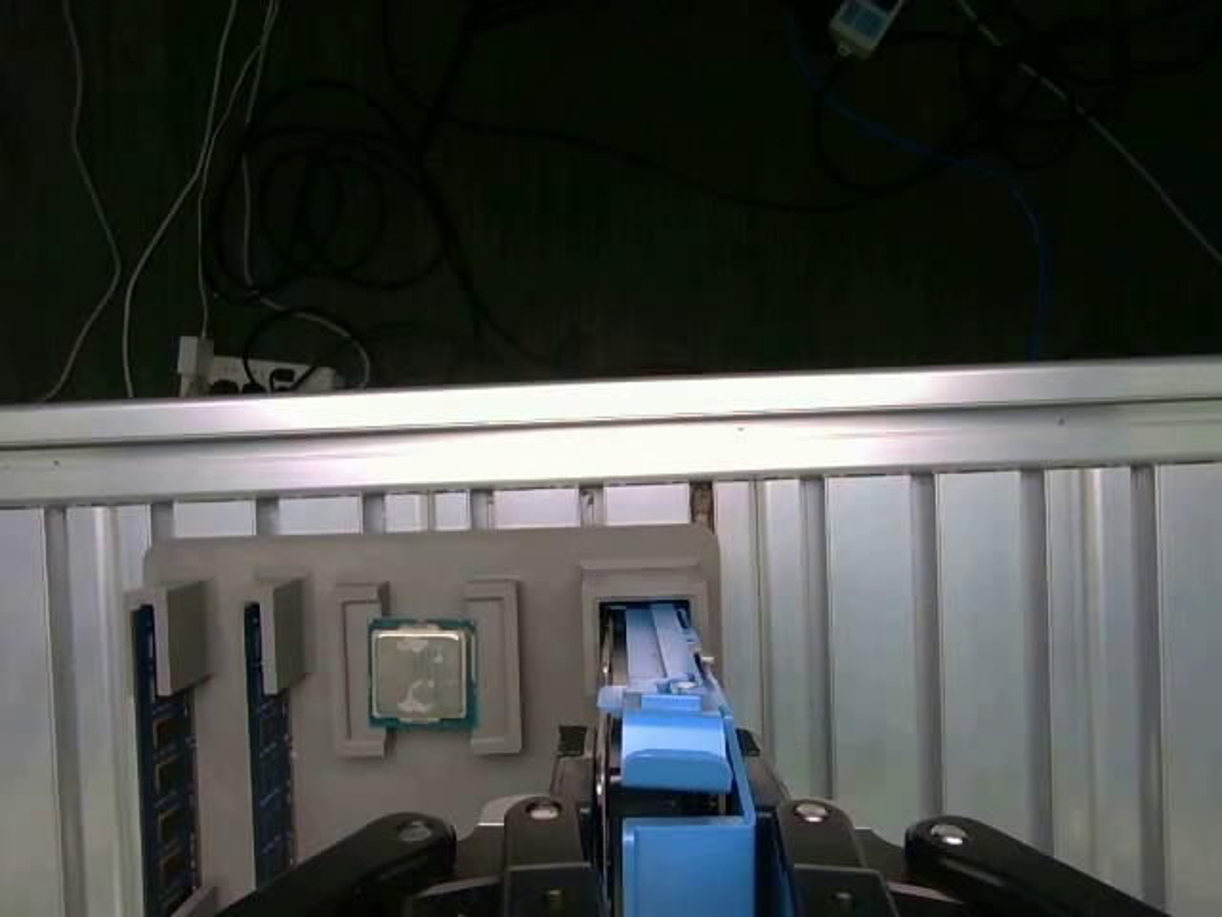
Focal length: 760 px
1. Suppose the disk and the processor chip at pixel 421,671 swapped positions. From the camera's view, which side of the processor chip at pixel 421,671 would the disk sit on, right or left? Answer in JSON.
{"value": "left"}
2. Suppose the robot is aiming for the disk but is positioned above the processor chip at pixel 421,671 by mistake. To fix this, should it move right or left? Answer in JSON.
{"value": "right"}
